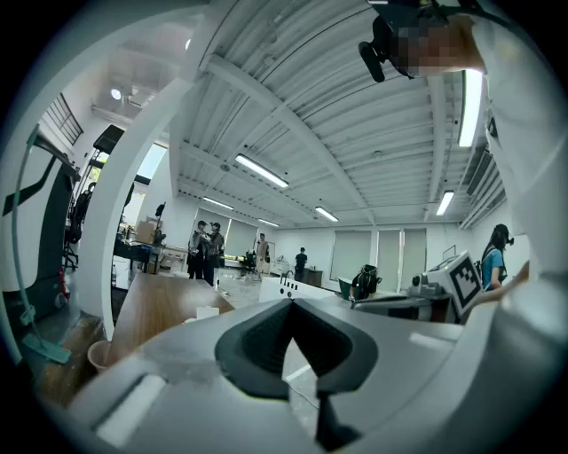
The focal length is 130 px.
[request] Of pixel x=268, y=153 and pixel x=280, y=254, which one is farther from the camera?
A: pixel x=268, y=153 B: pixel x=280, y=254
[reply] B
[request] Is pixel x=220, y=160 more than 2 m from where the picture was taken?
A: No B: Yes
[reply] B
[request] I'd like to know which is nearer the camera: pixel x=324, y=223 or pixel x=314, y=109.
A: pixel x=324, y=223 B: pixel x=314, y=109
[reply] B
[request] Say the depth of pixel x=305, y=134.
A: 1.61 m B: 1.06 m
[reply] A
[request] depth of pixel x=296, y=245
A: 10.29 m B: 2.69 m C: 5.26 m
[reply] C
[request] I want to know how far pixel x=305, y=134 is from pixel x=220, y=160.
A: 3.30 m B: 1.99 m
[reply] B
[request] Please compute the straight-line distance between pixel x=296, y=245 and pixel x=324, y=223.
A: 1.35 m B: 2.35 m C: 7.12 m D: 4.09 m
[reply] A
